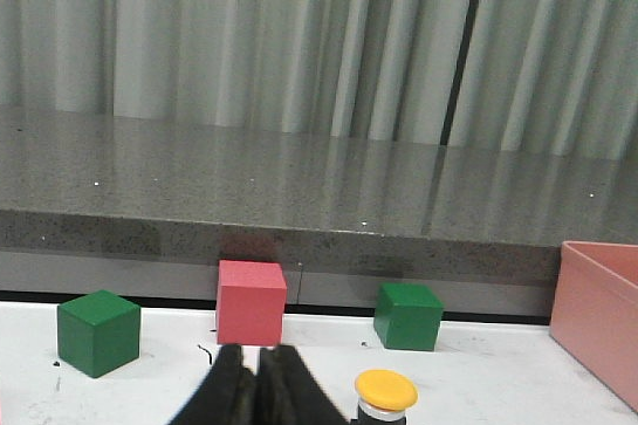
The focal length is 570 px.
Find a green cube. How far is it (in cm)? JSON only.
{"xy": [97, 322], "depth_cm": 44.8}
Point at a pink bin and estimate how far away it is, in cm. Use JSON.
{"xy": [595, 313], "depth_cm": 53.7}
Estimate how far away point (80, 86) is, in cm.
112.1
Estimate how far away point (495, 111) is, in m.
1.209
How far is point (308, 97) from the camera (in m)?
1.159
